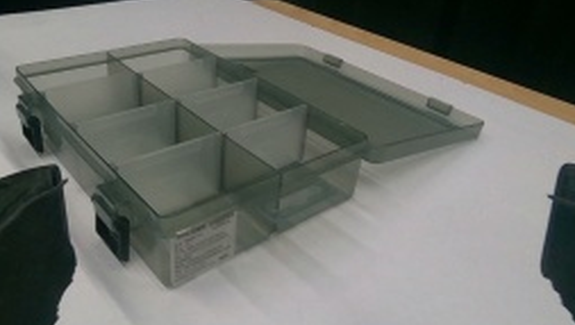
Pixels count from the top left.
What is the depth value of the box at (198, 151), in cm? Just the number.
25.6

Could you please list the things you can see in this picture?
Clear grey divided box, white surface, dark gripper fingers

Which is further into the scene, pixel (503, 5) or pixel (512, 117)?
pixel (503, 5)

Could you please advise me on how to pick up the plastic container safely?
Please close and latch the lid first, then grip the container gently by its outer sides.

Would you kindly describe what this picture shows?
An open, see-through grey plastic box with dividers rests on a white surface, with dark gripper fingers at the left and right edges.

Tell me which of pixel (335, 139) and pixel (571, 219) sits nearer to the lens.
pixel (571, 219)

